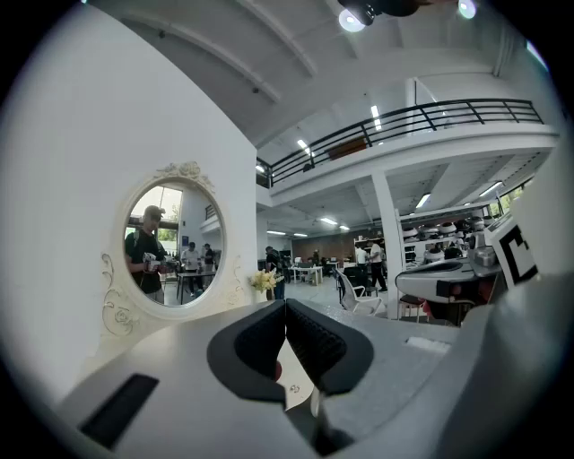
(1) How far away does the spot at pixel (x=361, y=123) sit from the point where this was shot?
Options: 15 feet | 30 feet | 7 feet
Solution: 7 feet
(2) How far away does the spot at pixel (x=251, y=159) sit from the point where this was shot?
Options: 3 feet | 6 feet | 2 feet | 10 feet
Solution: 3 feet
(3) How far away does the spot at pixel (x=373, y=142) sit from the point where this was shot?
Options: 7 feet | 3 feet
Solution: 7 feet
(4) How far away does the spot at pixel (x=381, y=301) sit from the point where this was shot, in feet? A rough figure will do.
Solution: 4 feet.
(5) How far away does the spot at pixel (x=207, y=240) sit from the point where this was shot?
Options: 2 feet | 4 feet | 18 feet | 9 feet
Solution: 2 feet
(6) How far away does the spot at pixel (x=326, y=252) sit from the point where this was shot?
Options: 5 feet | 34 feet | 18 feet | 9 feet
Solution: 18 feet
